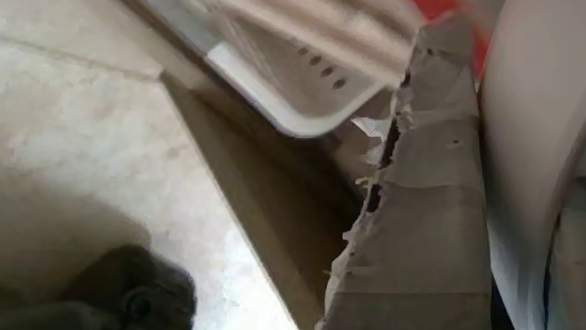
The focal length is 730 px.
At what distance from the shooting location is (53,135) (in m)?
0.669

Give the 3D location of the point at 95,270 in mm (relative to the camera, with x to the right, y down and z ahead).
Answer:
(-170, 91, 700)

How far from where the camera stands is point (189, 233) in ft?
2.536

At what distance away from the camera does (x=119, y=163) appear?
0.706 metres

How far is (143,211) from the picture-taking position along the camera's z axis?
739 mm

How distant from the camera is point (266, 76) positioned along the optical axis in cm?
40.0

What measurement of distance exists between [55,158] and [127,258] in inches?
4.21

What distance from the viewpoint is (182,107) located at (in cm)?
55.6

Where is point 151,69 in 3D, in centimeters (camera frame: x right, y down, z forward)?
(-12.1, -8.6, 66.9)

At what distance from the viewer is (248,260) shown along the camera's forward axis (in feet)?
2.688

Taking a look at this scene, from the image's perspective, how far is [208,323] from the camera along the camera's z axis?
0.851 metres

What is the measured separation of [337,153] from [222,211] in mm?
208

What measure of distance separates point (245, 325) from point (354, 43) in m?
0.654

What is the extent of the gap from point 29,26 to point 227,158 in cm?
23.8

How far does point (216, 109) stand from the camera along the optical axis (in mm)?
573

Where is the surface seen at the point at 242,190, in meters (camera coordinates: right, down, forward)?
(-0.028, 0.014, 0.448)

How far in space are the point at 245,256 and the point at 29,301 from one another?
20.5 cm
